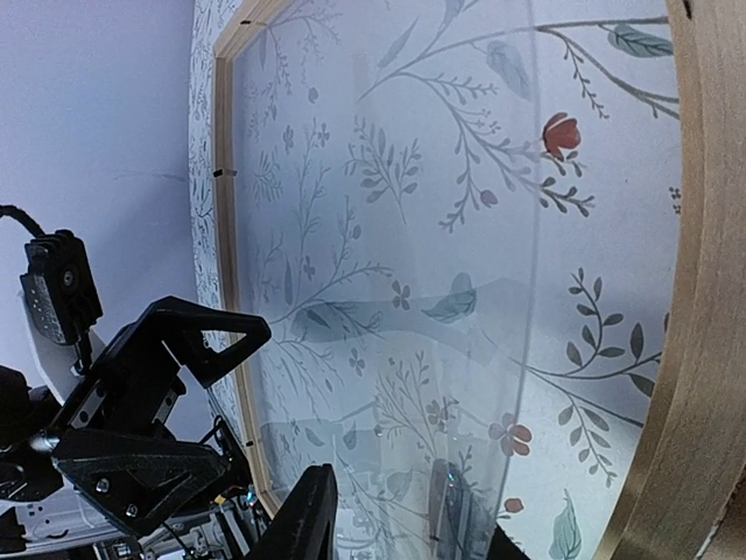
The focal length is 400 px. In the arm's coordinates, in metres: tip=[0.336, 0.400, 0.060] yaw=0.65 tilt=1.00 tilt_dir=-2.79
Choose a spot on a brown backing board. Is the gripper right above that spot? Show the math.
Brown backing board: at (690, 457)
Where the gripper would land: (505, 418)
Offset right in the image ≈ 0.061 m
Offset up in the image ≈ 0.010 m (as if seen from straight overhead; perspective puts the point's pixel below the landing spot)
Image right, in the arm's axes = (cos(yaw), sin(yaw)) = (cos(0.65), sin(0.65)) = (0.796, 0.605)
Image up, in the arm's axes = (-sin(yaw), cos(yaw)) = (-0.605, 0.796)
Move = offset right × image right + offset up × image up = 0.061 × (0.796, 0.605) + 0.010 × (-0.605, 0.796) = (0.043, 0.045) m
Target = tip + move = (0.336, 0.400) + (0.043, 0.045) = (0.379, 0.445) m
Length of the move = √(0.043² + 0.045²) = 0.062 m
Lined up (within 0.02 m)? 0.062 ≥ 0.02, so no
